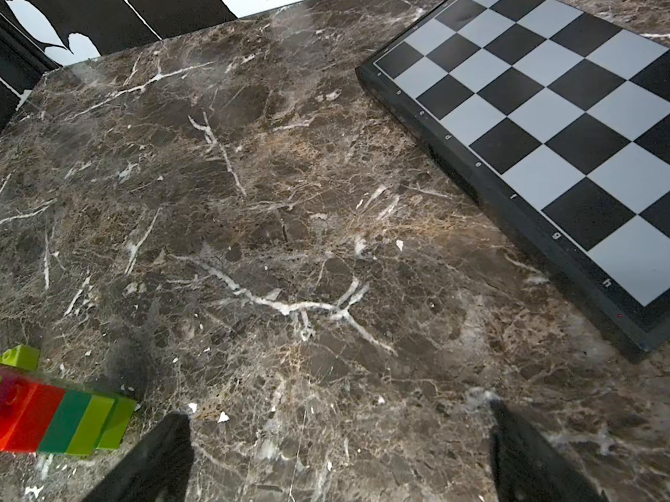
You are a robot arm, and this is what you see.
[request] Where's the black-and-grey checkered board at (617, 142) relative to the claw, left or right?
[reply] right
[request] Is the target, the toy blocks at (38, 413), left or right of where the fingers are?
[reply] left
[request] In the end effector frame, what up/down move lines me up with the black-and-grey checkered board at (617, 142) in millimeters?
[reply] up 17
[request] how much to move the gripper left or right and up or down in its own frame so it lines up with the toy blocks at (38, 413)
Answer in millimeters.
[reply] left 178 and down 116
